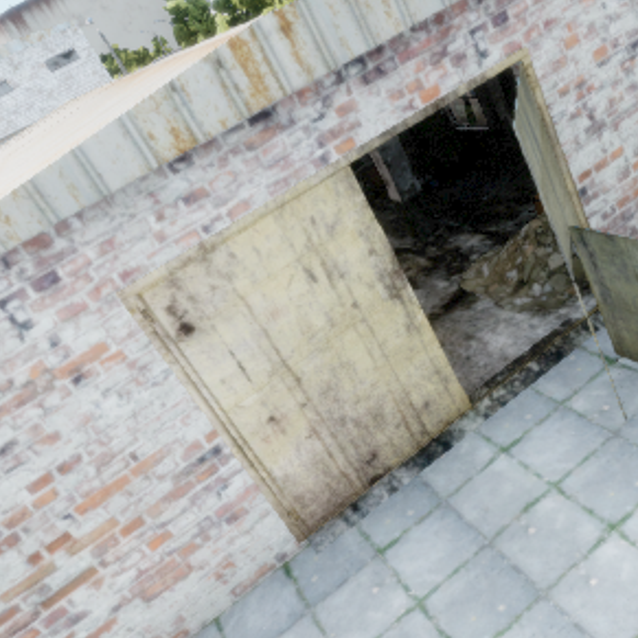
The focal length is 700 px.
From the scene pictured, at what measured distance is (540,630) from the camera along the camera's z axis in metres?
6.55

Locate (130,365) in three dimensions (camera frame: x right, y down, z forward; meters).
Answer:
(-1.97, 0.48, 7.95)

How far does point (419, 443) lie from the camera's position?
953 cm

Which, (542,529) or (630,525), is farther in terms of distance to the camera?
(542,529)

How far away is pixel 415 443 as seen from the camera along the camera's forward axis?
9509mm

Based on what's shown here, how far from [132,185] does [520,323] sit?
20.6 ft

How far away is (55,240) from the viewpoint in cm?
739

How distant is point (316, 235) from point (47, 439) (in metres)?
3.58

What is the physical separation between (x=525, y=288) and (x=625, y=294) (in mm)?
3698

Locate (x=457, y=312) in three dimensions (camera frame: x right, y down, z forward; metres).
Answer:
(2.47, -0.13, 12.15)

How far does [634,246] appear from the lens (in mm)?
7253

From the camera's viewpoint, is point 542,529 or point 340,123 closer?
point 542,529

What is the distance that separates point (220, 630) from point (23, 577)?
2.31m

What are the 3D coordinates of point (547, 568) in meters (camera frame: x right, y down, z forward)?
(2.37, 2.58, 7.06)

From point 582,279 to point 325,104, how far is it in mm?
5503

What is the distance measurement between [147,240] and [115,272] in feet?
1.55

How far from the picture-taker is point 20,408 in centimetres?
769

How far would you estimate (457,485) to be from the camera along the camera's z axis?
8753 millimetres

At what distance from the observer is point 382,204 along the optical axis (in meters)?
18.5

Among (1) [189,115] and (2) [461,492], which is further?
(2) [461,492]

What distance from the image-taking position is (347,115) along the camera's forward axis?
317 inches

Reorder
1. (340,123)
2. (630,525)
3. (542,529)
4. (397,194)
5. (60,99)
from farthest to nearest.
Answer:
(60,99) → (397,194) → (340,123) → (542,529) → (630,525)

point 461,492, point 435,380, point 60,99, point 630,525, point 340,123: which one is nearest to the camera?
point 630,525
